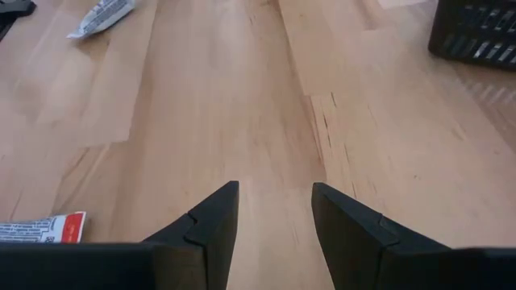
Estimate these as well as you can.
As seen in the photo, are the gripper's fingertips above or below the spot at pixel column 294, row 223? above
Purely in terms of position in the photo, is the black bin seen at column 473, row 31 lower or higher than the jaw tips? higher
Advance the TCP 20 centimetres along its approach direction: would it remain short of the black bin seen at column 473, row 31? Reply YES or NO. NO
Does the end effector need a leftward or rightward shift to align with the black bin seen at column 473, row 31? right
